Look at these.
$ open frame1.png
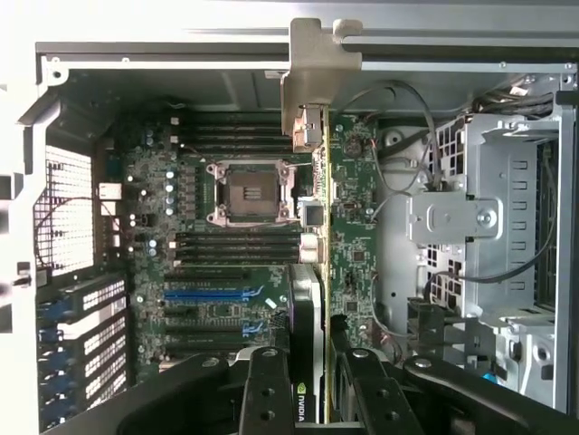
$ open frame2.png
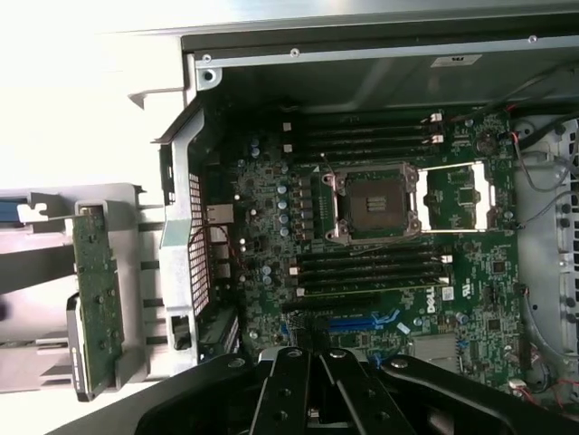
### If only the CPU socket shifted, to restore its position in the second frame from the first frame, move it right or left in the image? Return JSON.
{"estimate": "right"}

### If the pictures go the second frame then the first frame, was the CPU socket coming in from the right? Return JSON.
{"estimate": "yes"}

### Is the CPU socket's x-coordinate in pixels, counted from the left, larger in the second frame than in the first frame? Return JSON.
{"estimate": "yes"}

